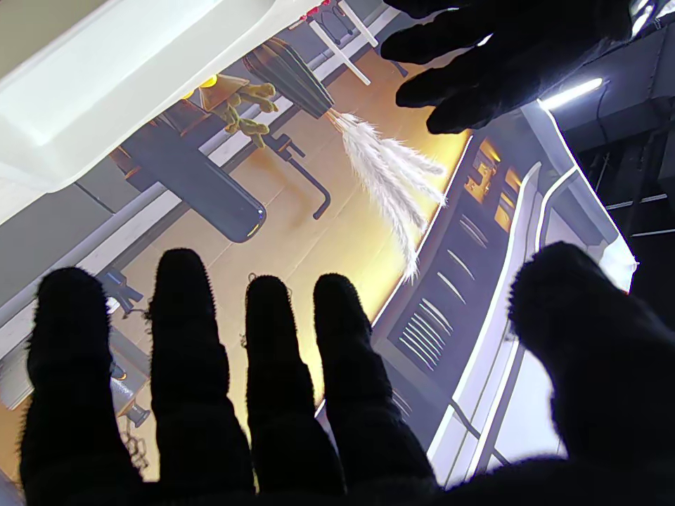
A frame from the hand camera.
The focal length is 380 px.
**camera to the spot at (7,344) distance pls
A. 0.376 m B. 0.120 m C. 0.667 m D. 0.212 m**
A

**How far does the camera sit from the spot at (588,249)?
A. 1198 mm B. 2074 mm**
A

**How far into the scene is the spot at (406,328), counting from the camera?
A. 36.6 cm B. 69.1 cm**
B

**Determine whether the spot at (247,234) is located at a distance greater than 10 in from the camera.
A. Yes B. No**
A

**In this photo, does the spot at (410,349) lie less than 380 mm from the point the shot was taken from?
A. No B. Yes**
A

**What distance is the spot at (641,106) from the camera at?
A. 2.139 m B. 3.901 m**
B

